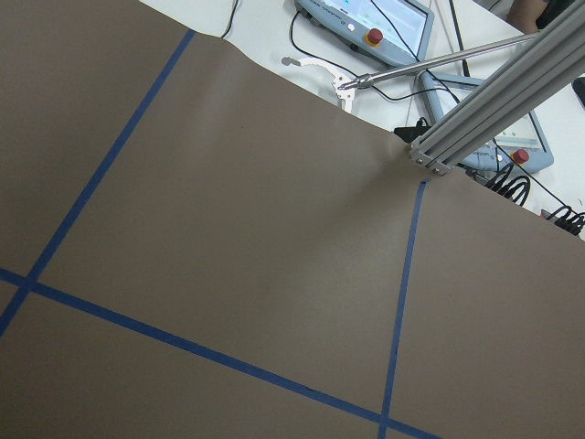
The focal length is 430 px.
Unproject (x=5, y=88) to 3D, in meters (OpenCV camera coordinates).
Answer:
(-0.317, -0.148, 0.467)

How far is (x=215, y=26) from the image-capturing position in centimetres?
75.4

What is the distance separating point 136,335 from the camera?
16.56 inches

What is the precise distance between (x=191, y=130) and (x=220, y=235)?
143mm

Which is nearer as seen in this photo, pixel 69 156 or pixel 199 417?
pixel 199 417

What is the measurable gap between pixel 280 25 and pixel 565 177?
0.722 meters

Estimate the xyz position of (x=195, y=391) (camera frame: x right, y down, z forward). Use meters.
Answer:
(-0.097, 0.168, 0.420)

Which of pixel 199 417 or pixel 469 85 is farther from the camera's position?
pixel 469 85

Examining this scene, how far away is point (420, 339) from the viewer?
0.540 metres

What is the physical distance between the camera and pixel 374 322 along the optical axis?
0.525 m

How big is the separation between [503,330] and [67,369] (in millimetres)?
543

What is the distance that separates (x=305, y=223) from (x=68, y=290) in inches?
10.88

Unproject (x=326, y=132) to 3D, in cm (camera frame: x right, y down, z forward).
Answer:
(4.9, -13.0, 61.5)

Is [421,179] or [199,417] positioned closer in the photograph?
[199,417]

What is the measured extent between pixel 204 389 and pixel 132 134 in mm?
298

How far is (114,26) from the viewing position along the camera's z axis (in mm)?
551

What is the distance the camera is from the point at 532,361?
0.594 m

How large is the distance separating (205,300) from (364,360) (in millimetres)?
199

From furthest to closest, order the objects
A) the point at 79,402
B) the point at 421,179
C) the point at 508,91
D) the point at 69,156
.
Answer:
the point at 421,179, the point at 508,91, the point at 69,156, the point at 79,402

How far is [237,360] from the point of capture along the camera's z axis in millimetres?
447

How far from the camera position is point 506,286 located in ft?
2.070

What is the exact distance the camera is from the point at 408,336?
1.756ft

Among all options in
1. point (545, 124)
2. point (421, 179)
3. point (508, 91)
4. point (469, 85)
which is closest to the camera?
point (508, 91)
